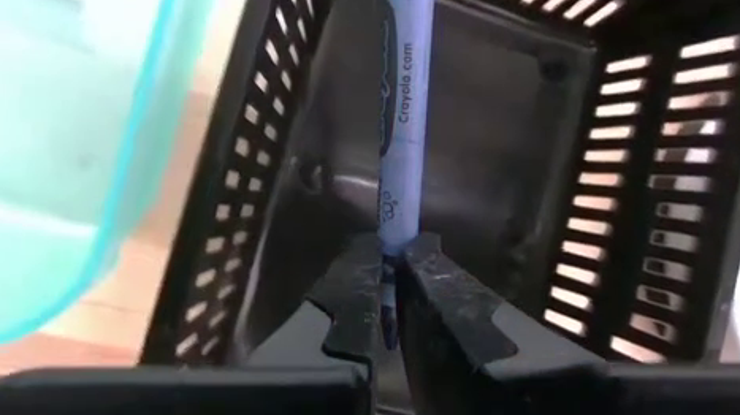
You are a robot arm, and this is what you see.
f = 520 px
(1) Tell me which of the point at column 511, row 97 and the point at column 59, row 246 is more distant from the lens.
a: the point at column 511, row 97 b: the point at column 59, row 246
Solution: a
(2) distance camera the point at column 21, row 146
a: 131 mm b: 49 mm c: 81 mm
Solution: a
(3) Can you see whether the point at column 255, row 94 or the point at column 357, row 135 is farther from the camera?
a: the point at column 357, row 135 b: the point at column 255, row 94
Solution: a
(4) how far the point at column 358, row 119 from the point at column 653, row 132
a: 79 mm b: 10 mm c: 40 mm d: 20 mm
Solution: a
